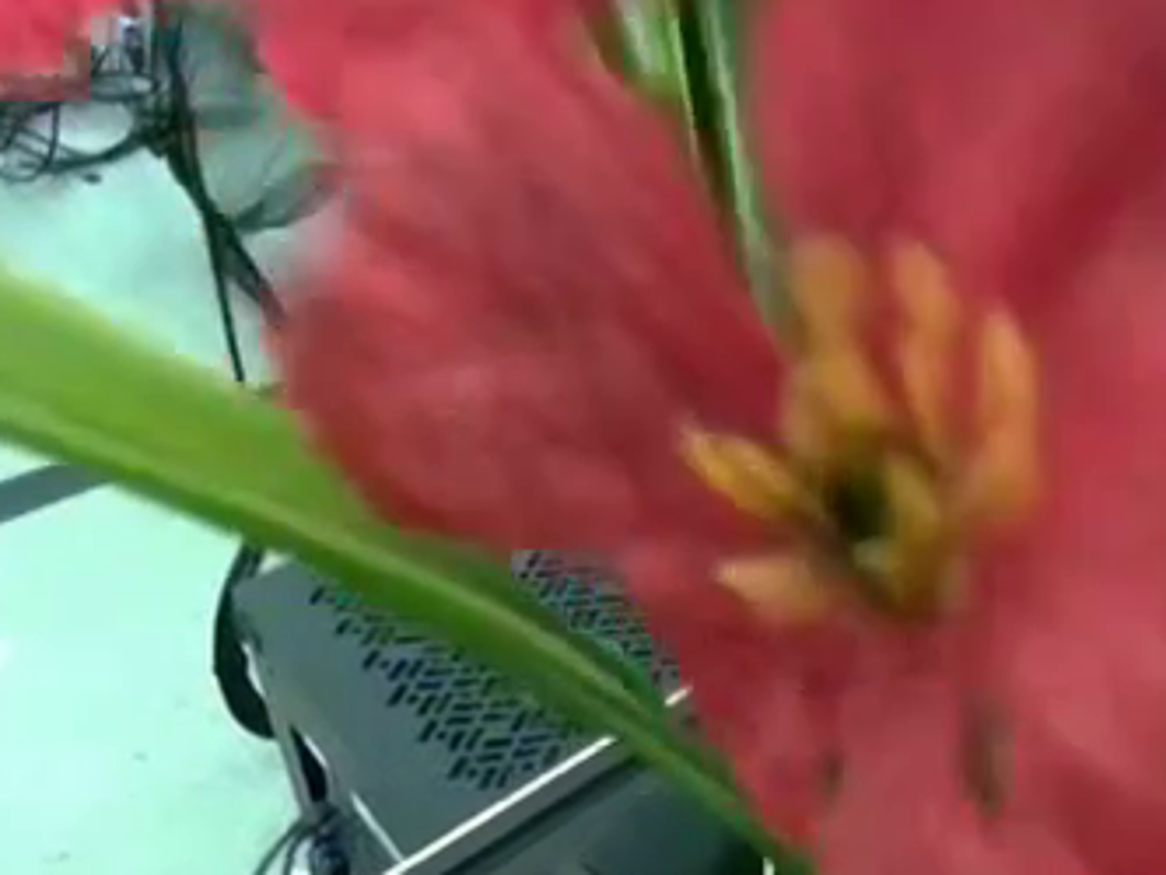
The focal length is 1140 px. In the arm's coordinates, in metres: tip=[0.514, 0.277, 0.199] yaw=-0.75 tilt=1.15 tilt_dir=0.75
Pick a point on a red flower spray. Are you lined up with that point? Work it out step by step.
Red flower spray: pixel (838, 505)
Where the gripper would land if it went straight down: (849, 743)
Error right in the picture ≈ -0.011 m
Error up in the picture ≈ -0.013 m (measured in the arm's xy plane; from this camera angle, the point appears above the landing spot)
Picture right, in the arm's axes = (cos(yaw), sin(yaw)) = (cos(-0.75), sin(-0.75)) = (0.732, -0.682)
Picture up, in the arm's axes = (-sin(yaw), cos(yaw)) = (0.682, 0.732)
Move = error right · picture right + error up · picture up = -0.011 · (0.732, -0.682) + (-0.013) · (0.682, 0.732) = (-0.017, -0.002) m
New position = tip + move = (0.514, 0.277) + (-0.017, -0.002) = (0.497, 0.275) m
Length of the move = √((-0.017)² + (-0.002)²) = 0.017 m
Lined up (within 0.02 m)? 0.017 < 0.02, so yes
